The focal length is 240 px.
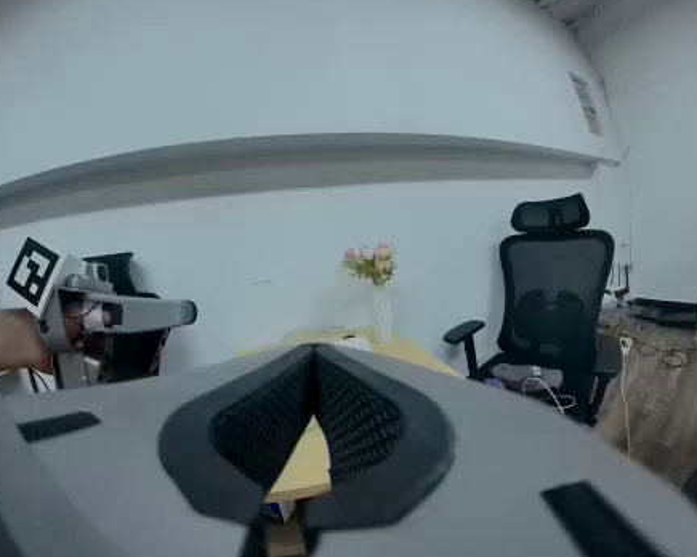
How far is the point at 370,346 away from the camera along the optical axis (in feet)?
2.709

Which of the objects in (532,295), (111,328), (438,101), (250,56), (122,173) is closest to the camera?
(111,328)

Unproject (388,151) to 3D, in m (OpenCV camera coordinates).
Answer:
(0.184, -0.544, 0.952)

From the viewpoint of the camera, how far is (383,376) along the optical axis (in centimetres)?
9.1

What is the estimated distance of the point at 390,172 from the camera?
3.169 ft

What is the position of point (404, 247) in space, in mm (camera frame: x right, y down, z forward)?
(242, -130, 1028)

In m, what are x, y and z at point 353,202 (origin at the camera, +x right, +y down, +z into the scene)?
(0.023, -0.303, 0.936)

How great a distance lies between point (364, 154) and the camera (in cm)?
92.3

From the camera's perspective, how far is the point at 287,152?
2.719 ft

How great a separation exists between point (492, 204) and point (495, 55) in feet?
2.857

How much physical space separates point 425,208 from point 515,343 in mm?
795

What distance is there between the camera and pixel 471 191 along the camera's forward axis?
3.631ft

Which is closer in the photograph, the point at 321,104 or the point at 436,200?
the point at 321,104

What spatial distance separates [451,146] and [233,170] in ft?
3.210

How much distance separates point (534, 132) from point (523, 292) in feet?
2.848

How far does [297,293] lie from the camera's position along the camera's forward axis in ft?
3.022

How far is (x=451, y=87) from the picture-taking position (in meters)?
0.831

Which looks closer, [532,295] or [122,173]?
[122,173]

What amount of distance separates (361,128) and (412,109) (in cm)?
25.2

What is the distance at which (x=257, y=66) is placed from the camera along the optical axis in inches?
23.58

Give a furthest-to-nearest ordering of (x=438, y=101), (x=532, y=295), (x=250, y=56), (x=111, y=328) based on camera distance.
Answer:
1. (x=532, y=295)
2. (x=438, y=101)
3. (x=250, y=56)
4. (x=111, y=328)

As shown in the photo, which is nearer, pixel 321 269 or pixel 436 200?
pixel 321 269

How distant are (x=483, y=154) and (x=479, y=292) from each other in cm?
72.4
